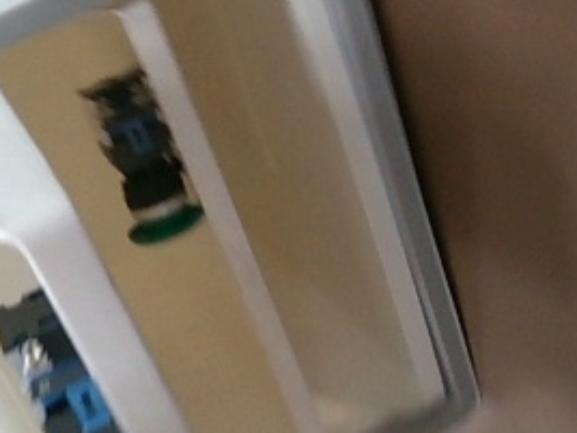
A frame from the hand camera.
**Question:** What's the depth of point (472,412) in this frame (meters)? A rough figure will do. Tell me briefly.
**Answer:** The estimated depth of point (472,412) from the camera is 0.44 meters.

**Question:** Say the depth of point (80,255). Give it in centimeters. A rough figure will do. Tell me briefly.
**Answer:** Point (80,255) has a depth from the camera of 20 centimeters.

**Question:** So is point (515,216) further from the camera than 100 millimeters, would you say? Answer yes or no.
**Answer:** Yes

